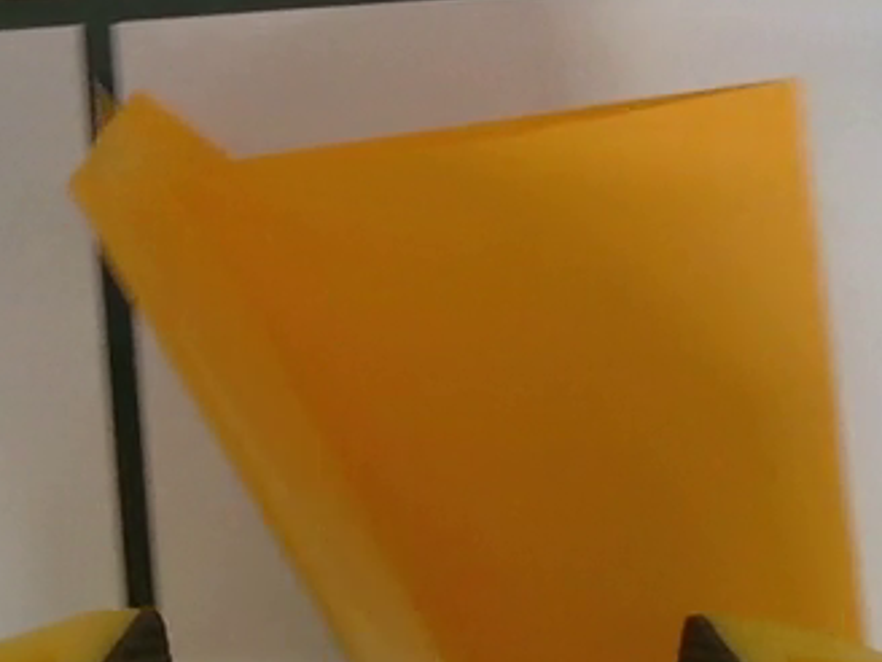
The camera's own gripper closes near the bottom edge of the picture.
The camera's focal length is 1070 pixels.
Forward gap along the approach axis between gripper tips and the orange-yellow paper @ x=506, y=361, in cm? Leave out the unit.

3.5

